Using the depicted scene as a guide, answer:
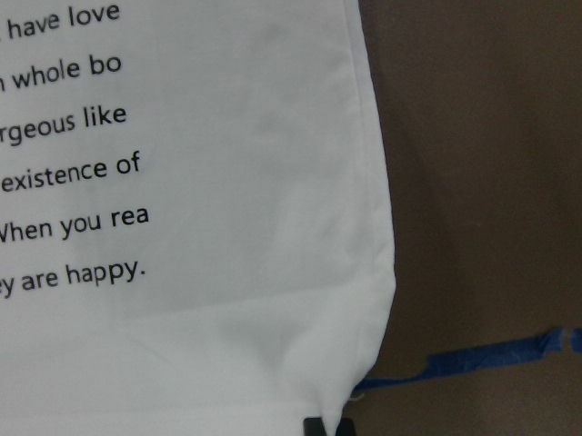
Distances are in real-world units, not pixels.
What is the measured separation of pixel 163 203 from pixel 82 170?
0.039m

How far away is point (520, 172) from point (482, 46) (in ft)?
0.177

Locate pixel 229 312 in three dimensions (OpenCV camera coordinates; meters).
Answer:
(-0.027, 0.041, 0.179)

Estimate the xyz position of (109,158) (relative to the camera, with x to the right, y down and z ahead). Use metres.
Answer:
(-0.079, -0.025, 0.182)

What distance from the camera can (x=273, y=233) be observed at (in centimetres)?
17.8

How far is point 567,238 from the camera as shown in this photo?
0.563 ft

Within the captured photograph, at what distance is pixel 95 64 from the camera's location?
18.3cm

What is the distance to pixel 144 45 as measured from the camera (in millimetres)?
181

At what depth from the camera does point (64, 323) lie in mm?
185

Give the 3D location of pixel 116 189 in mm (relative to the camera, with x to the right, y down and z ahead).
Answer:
(-76, -12, 182)

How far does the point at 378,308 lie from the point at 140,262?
0.103 meters

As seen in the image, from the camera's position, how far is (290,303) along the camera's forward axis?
176 mm

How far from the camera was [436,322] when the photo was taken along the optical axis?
176 mm

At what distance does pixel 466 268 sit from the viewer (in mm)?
175

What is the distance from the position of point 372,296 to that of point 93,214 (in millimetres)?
124

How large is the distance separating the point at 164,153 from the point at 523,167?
15.1cm

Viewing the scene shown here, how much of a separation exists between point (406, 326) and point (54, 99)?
181 mm

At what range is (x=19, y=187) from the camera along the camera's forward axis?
186mm
